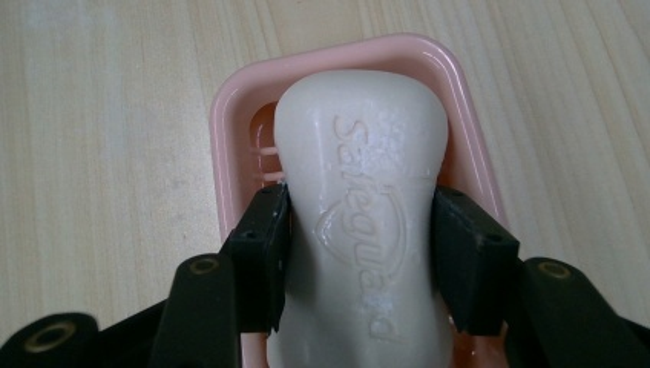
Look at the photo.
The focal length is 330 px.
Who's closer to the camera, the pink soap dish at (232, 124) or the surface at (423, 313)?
surface at (423, 313)

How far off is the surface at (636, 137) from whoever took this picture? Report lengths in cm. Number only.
13.0

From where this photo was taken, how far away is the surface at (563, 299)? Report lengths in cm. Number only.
5.5

